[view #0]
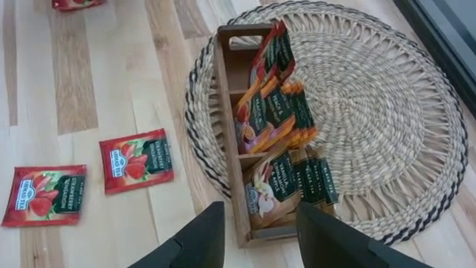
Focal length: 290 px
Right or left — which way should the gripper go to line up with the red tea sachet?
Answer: Left.
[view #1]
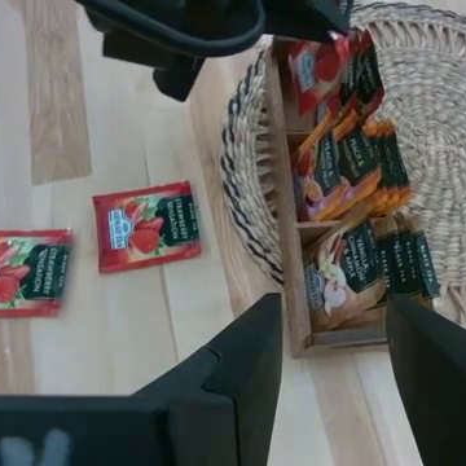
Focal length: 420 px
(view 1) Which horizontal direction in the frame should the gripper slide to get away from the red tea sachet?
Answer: Right.
